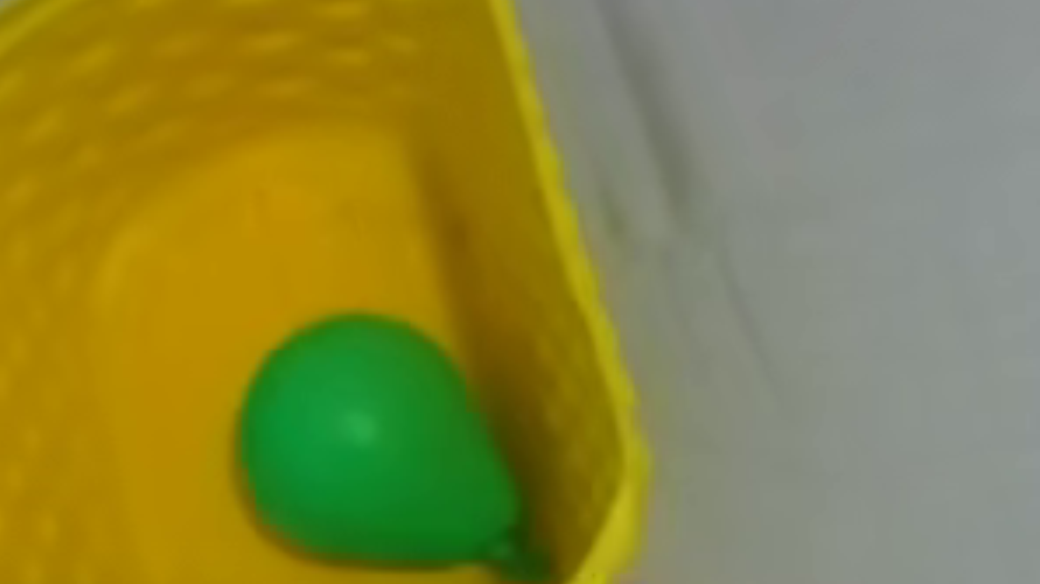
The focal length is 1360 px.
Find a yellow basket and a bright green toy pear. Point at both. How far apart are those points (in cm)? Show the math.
Yellow basket: pixel (211, 152), depth: about 42.1 cm
Bright green toy pear: pixel (383, 484), depth: about 35.9 cm
Offset across the image: about 12.5 cm
Depth offset = 42.1 - 35.9 = 6.2 cm
Total distance = sqrt(offset across the image^2 + depth offset^2) = sqrt(12.5^2 + 6.2^2) = 14.0 cm
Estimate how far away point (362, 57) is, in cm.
39.8
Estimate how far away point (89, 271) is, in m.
0.411
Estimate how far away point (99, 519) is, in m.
0.393
